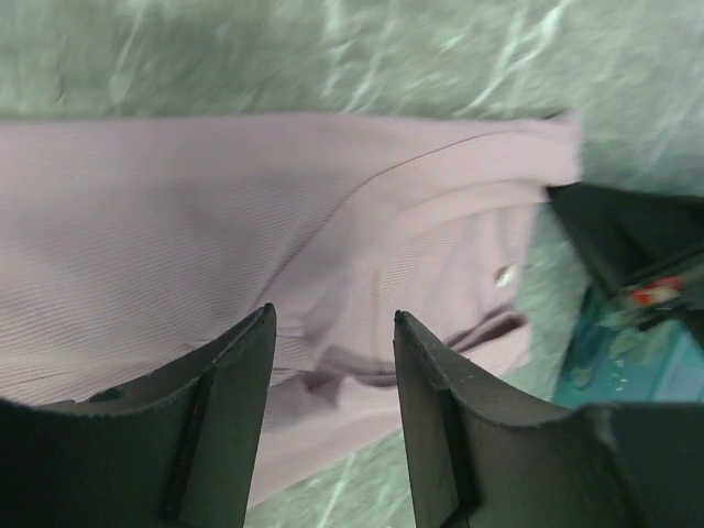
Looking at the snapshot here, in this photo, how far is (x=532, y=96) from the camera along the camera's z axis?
0.246 meters

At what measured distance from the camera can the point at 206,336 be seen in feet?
0.580

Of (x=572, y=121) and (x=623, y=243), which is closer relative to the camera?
(x=623, y=243)

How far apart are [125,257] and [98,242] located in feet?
0.034

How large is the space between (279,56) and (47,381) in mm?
139

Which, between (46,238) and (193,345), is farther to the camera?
(193,345)

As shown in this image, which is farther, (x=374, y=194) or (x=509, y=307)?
(x=509, y=307)

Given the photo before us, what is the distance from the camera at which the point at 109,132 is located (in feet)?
0.429

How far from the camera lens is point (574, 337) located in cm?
41.4

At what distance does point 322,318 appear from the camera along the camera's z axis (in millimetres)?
208

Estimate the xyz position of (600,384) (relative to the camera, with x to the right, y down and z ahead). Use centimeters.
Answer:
(26.9, 12.7, 46.0)

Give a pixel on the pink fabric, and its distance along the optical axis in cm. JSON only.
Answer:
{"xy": [220, 209], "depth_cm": 16.1}

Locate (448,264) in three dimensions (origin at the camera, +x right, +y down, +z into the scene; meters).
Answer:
(0.058, -0.001, 0.256)

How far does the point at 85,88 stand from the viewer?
12.3 cm

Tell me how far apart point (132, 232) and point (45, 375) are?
5.7cm

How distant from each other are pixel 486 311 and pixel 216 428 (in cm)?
24.8

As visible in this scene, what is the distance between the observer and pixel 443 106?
0.682 ft

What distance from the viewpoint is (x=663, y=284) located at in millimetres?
212
